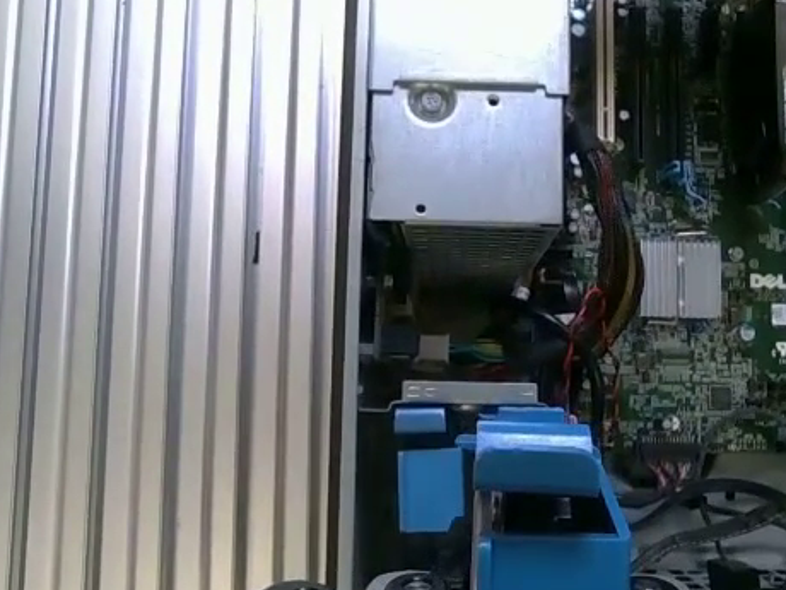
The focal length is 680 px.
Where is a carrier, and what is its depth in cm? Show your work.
Pixel: (551, 585)
Edge pixels: (472, 570), (631, 570)
Size in the image = 631 - 472 = 159 px
True size ~ 2.4 cm
Depth = focal length * true size / size in the image = 680 * 2.4 / 159 = 10.3 cm
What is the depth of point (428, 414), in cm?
21.6
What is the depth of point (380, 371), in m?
0.24
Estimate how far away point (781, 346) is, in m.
0.36
